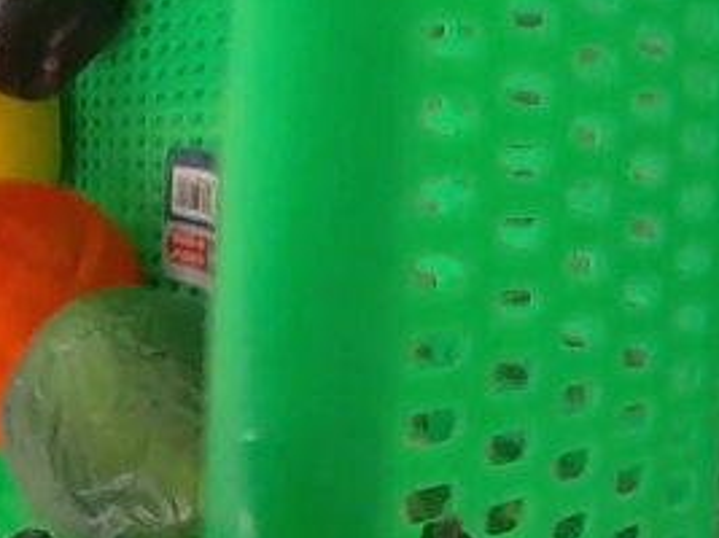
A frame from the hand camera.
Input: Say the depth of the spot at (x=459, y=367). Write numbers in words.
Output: Eleven centimetres
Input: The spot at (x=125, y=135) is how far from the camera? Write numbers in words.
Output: Thirty-one centimetres
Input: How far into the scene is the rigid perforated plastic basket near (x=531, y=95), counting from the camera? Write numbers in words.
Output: Eleven centimetres
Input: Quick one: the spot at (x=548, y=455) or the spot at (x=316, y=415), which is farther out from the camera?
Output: The spot at (x=548, y=455)
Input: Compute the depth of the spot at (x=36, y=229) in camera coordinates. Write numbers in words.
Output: Twenty-six centimetres
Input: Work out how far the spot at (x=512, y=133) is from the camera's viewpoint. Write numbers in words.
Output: Eleven centimetres
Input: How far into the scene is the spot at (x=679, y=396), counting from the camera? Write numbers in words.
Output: Fourteen centimetres
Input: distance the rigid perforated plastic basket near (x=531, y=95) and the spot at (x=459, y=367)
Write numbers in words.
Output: Three centimetres
